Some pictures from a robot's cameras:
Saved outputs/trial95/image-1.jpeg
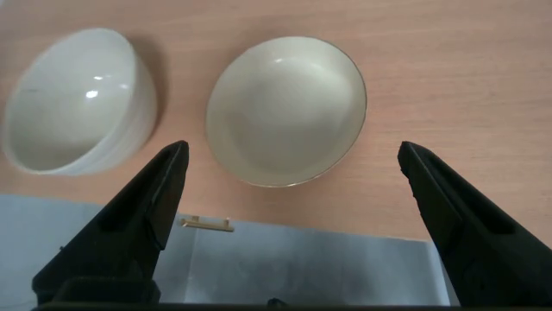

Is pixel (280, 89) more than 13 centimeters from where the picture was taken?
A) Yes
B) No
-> A)
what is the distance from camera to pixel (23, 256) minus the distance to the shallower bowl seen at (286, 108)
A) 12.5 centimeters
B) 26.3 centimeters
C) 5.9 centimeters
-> B)
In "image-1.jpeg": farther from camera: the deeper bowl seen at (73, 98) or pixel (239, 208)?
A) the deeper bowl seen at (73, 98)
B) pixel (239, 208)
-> A)
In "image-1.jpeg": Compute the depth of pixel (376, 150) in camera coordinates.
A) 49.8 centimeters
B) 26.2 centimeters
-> B)
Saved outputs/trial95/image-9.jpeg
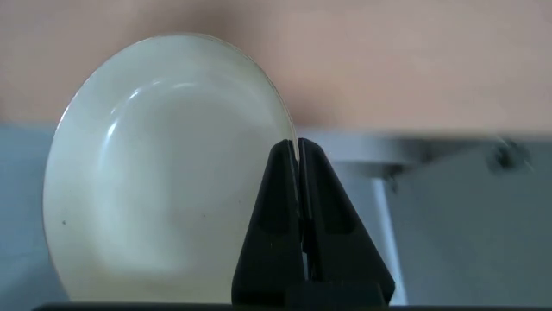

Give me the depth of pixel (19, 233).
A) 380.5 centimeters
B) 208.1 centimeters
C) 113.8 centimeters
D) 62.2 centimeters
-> D)
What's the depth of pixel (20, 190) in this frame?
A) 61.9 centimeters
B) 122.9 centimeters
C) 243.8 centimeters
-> A)
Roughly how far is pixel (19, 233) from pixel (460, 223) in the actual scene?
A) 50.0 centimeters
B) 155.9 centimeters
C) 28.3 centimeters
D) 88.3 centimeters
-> D)
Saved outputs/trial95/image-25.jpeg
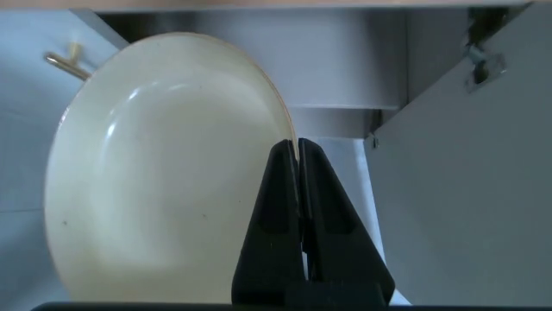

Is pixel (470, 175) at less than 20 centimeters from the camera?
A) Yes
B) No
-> B)
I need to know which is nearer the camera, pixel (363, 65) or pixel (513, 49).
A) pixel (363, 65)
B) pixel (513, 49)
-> B)
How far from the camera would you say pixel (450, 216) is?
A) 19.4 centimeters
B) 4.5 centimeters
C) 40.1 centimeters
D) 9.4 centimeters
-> C)
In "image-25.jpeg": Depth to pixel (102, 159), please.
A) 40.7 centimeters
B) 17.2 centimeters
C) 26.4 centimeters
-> C)
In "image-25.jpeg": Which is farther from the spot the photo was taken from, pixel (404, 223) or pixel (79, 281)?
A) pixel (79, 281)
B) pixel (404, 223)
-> B)
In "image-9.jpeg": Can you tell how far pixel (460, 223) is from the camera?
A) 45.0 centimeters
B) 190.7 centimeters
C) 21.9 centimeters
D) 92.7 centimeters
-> A)
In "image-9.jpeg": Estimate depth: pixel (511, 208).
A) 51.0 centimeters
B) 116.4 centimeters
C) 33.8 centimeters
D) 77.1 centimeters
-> C)
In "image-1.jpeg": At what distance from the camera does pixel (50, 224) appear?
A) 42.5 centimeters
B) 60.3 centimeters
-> B)
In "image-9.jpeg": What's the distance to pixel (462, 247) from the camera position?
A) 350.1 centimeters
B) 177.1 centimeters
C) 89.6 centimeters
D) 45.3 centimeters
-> D)
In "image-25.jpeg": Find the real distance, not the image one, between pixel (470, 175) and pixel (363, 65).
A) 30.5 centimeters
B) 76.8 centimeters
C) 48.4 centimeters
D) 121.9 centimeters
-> A)
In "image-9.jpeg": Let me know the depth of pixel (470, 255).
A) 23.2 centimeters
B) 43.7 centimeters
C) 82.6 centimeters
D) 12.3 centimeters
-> B)
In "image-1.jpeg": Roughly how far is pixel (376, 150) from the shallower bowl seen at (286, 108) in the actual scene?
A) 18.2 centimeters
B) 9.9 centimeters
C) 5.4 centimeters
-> B)
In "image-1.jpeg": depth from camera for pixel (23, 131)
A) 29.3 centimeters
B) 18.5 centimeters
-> A)
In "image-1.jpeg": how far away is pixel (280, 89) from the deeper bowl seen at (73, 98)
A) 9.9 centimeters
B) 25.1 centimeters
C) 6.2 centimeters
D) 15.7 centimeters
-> B)
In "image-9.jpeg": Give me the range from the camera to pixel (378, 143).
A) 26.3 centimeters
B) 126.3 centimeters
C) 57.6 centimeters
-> C)
